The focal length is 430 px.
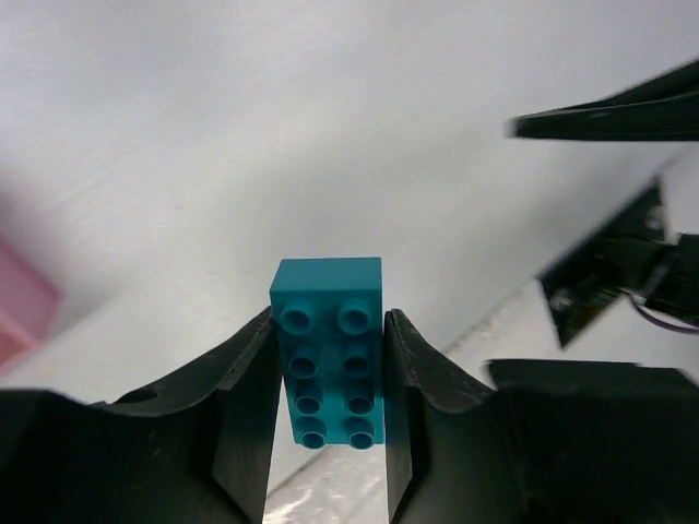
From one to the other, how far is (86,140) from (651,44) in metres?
0.533

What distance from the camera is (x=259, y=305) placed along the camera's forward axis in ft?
1.109

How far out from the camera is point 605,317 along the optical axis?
1.800 ft

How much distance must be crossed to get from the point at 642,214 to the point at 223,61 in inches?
19.46

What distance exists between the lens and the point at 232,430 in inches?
3.22

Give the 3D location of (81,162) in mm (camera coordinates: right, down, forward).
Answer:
(-162, -65, 259)

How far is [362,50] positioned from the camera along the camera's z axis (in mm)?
313

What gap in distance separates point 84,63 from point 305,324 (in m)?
0.228

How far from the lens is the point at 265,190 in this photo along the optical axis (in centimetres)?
31.3

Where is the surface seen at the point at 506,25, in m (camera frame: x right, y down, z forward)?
(0.137, -0.207, 0.359)

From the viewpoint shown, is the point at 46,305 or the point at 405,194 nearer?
the point at 46,305

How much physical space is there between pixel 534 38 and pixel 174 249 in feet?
1.160

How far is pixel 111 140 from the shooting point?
0.861 ft

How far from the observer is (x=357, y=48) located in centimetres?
31.1

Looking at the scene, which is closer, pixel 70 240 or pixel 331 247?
pixel 70 240

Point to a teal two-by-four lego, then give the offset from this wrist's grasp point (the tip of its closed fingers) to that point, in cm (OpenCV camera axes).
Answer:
(328, 349), offset (0.0, 0.8, -1.8)

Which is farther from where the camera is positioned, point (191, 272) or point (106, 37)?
point (191, 272)

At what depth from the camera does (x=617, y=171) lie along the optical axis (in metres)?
0.476
